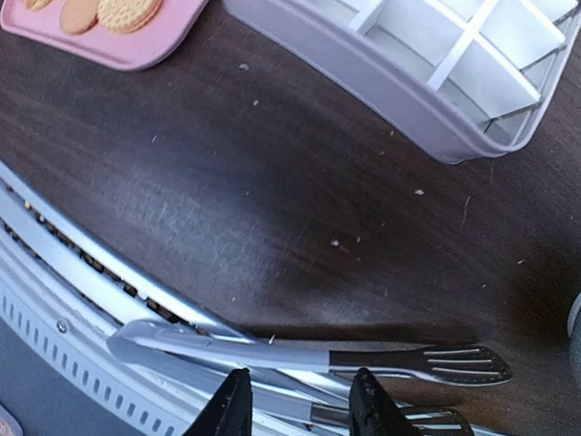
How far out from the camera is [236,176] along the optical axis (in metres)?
0.17

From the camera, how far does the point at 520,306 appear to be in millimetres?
165

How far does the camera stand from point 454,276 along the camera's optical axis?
0.17 m

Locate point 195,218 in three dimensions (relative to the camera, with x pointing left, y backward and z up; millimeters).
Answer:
(53, -170, -1)

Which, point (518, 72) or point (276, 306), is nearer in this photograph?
point (518, 72)

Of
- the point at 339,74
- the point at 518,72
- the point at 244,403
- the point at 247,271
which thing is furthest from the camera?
the point at 247,271

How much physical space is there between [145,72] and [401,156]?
0.526 ft

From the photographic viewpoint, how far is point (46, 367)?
0.18m

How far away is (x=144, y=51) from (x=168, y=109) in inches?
1.72

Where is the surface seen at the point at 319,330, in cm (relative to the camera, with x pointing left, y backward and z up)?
(-1.7, -17.2, -6.5)

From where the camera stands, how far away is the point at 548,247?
16.0 cm

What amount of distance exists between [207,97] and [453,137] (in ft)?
0.43

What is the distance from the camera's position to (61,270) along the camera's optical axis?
0.582ft

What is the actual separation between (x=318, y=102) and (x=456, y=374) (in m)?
0.17

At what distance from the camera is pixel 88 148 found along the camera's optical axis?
16.9cm

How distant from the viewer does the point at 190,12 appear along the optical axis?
0.504 feet

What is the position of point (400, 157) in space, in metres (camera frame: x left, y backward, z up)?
(-0.060, -0.161, 0.033)

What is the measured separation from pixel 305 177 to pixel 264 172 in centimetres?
2.2

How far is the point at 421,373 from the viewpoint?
144mm

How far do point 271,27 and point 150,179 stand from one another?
0.358 ft

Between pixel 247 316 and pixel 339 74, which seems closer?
pixel 339 74

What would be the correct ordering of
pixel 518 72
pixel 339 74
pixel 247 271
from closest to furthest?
pixel 518 72
pixel 339 74
pixel 247 271

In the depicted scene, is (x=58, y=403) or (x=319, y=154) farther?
(x=58, y=403)
